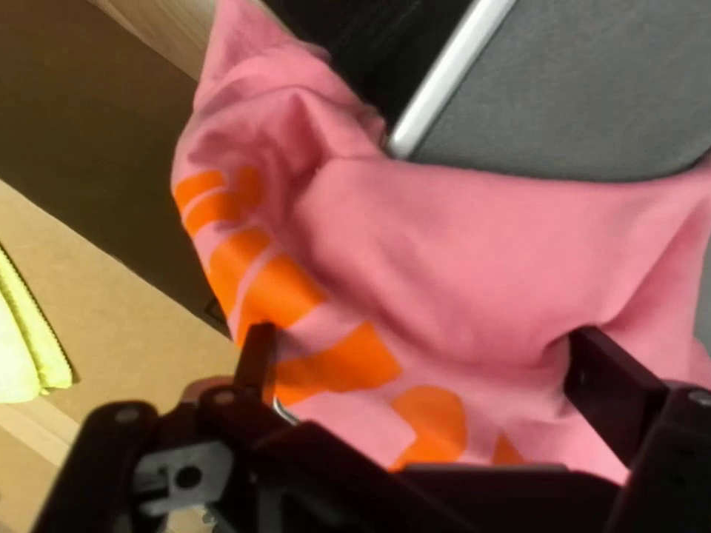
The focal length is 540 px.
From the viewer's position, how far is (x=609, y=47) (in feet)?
0.405

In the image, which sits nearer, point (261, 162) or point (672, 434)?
point (672, 434)

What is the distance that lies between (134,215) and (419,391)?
0.858 ft

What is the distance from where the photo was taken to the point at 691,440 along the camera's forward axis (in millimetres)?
98

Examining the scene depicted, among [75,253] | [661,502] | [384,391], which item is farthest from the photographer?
[75,253]

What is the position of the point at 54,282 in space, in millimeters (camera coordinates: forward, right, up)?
(325, -187, -10)

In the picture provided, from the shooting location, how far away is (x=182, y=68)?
53.1 cm

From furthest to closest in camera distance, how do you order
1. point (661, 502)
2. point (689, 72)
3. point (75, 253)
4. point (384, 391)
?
point (75, 253), point (384, 391), point (689, 72), point (661, 502)

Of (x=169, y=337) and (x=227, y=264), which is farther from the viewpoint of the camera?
(x=169, y=337)

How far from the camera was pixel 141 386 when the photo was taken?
34.9 cm

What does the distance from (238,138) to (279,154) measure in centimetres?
1.2

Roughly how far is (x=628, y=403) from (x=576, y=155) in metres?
0.061

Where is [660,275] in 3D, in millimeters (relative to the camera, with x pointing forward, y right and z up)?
(151, 81, -2)

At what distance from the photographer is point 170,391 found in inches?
13.59

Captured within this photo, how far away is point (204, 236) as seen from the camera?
0.143 m

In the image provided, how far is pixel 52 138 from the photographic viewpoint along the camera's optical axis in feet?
1.146

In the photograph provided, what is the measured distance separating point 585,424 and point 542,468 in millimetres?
64

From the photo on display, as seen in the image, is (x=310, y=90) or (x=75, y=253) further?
(x=75, y=253)

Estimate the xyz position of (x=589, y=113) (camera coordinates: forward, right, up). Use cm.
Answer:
(13.3, 5.5, 3.6)

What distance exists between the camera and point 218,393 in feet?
0.371

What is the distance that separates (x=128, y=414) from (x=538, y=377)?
0.105 meters

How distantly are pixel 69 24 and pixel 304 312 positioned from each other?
1.528 feet

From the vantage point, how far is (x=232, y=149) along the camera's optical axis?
149mm
